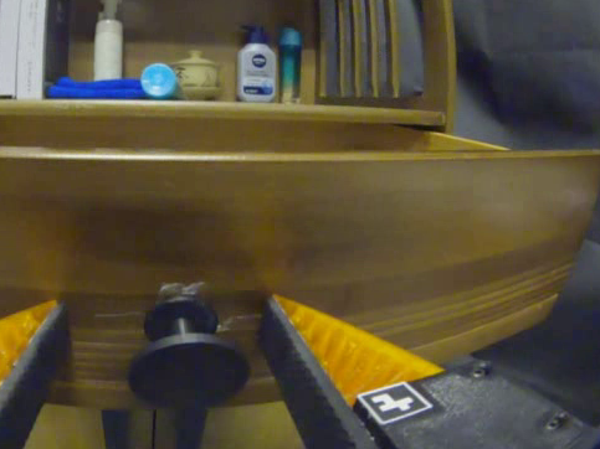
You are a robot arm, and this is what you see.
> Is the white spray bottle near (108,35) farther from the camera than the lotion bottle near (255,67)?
no
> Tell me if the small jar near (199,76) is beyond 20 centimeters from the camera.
yes
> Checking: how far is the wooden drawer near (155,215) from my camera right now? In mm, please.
Maybe 123 millimeters.
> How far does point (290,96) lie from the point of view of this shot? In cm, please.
About 63.3 centimeters.
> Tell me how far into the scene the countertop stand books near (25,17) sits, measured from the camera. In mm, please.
The depth is 336 millimeters.
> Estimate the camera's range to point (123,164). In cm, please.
11.3 centimeters or so.
